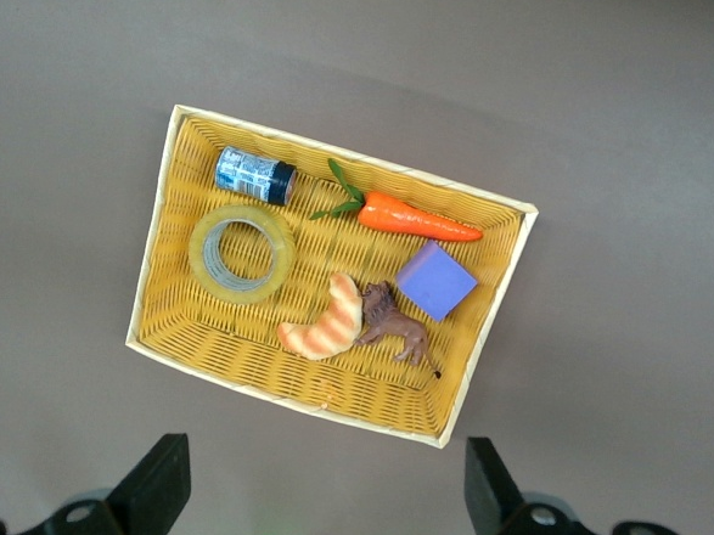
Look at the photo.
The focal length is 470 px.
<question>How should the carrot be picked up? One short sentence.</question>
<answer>Grip it gently around the middle of its orange body, not by the leaves.</answer>
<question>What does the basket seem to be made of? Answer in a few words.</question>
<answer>Woven wicker or rattan</answer>
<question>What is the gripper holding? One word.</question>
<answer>Nothing</answer>
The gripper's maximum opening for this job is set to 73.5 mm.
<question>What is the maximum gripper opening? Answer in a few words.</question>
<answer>73.5 mm</answer>
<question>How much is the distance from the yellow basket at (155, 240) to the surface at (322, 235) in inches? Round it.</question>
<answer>About 7 inches.</answer>
